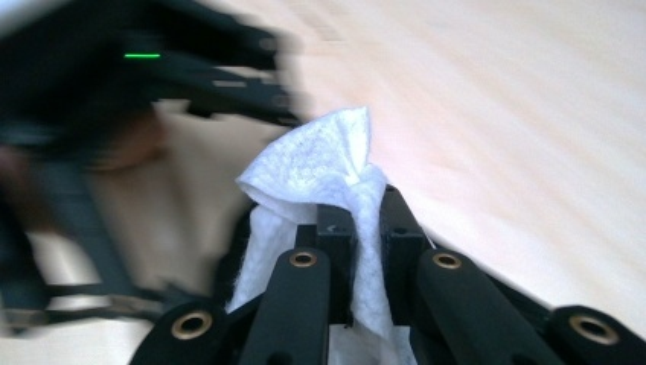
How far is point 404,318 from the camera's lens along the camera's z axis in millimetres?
77

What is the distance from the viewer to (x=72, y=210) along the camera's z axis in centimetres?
9.2

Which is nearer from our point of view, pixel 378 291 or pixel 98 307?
pixel 378 291

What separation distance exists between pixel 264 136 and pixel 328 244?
128 millimetres

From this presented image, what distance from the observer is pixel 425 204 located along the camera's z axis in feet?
0.539

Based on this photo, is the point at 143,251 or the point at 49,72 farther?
the point at 143,251

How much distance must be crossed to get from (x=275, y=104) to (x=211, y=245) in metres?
0.074

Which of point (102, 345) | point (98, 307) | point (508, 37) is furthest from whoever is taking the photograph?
point (508, 37)

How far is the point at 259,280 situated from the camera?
0.307 ft

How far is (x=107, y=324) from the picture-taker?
0.133 metres

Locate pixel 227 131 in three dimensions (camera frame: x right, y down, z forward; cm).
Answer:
(-5.5, -3.0, 19.4)

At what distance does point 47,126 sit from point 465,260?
0.363ft

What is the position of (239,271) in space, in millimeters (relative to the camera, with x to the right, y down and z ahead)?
(-24, 26, 98)

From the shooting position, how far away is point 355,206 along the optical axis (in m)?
0.086

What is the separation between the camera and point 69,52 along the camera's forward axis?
91 mm

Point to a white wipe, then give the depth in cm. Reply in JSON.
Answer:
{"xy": [320, 163], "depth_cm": 9.0}

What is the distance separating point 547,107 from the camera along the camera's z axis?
20.3 cm

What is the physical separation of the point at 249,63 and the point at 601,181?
0.603 ft
